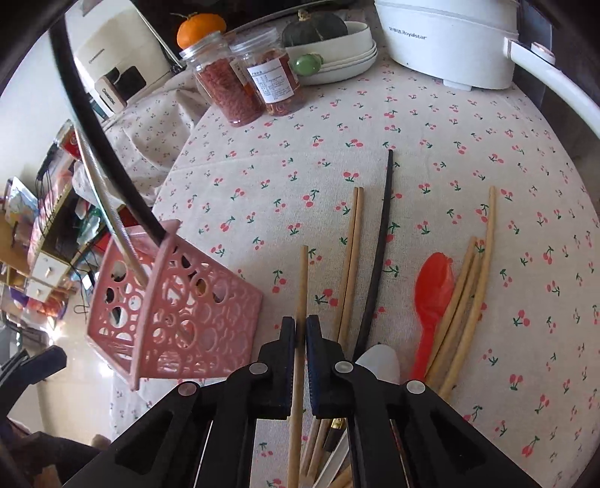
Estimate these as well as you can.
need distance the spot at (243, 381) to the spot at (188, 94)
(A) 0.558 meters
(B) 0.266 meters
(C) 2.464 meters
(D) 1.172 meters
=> (A) 0.558 meters
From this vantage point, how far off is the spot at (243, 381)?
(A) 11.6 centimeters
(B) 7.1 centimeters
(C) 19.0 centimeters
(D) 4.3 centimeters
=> (B) 7.1 centimeters
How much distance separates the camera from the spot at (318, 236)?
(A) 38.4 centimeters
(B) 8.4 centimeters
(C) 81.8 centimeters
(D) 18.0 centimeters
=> (D) 18.0 centimeters
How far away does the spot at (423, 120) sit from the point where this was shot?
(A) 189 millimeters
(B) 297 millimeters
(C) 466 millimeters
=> (A) 189 millimeters
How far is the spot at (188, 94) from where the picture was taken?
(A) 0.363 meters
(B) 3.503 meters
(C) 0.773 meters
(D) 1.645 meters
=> (A) 0.363 meters
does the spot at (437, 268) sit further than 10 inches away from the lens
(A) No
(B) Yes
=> (A) No
